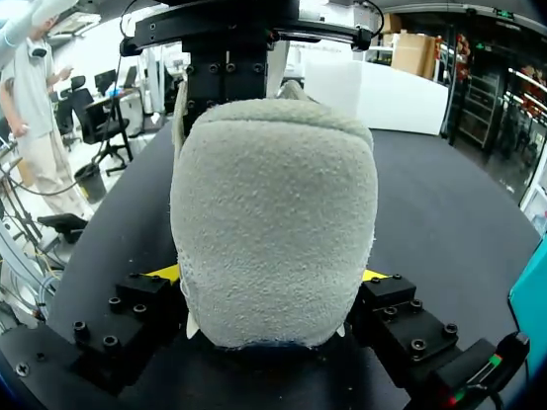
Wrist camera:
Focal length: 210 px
[request] the depth at point (210, 308)?
[reply] Roughly 6.3 cm.
[request] How do point (381, 141) and point (266, 52) compare, which is closer to the camera?
[reply] Point (266, 52) is nearer.
[request] Can you tell how far point (122, 225) is from the camera?
[reply] I'd say 16.3 cm.
[request] Taking point (390, 262) as the reference, how far behind it is point (380, 53) in depth?
[reply] Depth difference is 316.5 cm.
[request] Find the depth of point (420, 50).
[reply] Roughly 182.5 cm.
